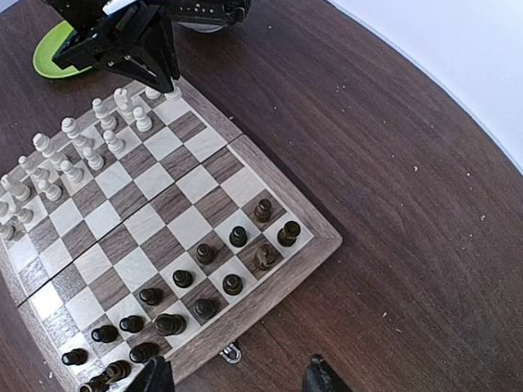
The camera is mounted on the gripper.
* **the white pawn located at (94, 160) left/right of gripper:** left
* **the white pawn located at (94, 160) approach-axis distance ahead of gripper:** 23 cm
